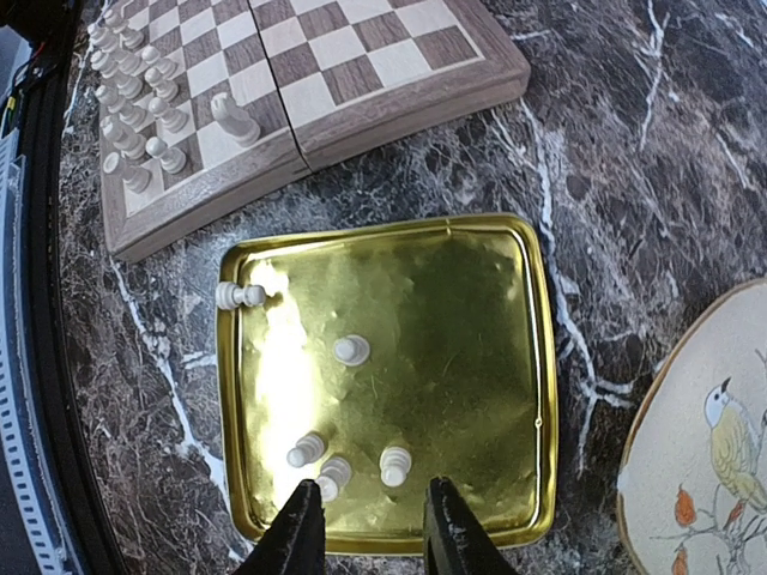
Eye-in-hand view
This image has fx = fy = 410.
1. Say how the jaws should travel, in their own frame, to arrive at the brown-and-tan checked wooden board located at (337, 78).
Left: 0.022 m, up: 0.104 m and forward: 0.190 m.
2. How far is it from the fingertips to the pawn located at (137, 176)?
0.231 m.
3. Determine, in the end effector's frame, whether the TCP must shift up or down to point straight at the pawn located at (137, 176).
Up.
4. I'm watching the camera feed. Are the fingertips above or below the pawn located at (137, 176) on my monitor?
Below.
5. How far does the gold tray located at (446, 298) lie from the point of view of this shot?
0.211 m.
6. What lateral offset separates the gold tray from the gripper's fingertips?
Right: 0.037 m.
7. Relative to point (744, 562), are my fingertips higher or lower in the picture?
Higher.
